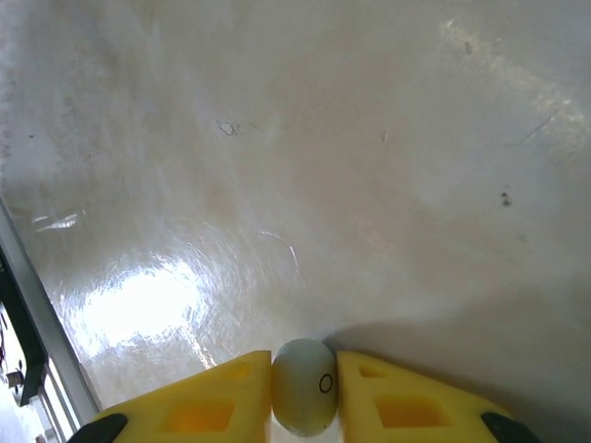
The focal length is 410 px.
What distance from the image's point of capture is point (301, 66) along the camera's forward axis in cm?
8.9

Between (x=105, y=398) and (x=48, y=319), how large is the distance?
8.8cm

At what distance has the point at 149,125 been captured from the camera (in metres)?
0.135

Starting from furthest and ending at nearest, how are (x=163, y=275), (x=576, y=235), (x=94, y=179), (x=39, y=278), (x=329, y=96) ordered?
(x=39, y=278), (x=94, y=179), (x=163, y=275), (x=329, y=96), (x=576, y=235)

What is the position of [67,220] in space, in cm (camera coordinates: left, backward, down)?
(11.2, -19.9, 0.0)

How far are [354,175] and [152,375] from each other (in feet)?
0.413

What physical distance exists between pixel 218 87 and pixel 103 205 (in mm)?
89

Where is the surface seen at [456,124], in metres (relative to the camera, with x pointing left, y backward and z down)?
(-0.028, -0.069, -0.017)

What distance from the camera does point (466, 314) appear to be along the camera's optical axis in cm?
7.3

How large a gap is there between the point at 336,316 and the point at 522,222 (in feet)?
0.150

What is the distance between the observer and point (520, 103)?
0.062 metres

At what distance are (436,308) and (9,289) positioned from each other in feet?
1.011

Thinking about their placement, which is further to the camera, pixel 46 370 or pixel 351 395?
pixel 46 370

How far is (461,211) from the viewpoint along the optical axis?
7.1 cm

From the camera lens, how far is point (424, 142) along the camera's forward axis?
7.3cm

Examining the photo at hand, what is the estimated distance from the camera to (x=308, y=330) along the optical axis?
0.100 m

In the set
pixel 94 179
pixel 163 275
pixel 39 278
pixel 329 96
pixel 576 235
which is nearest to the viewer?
pixel 576 235

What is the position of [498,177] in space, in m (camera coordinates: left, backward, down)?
(-0.034, -0.066, -0.007)

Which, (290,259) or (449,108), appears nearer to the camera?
(449,108)

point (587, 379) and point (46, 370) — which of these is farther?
point (46, 370)

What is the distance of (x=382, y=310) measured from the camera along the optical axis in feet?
0.279

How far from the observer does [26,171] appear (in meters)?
0.231

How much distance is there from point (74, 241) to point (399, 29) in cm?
18.2
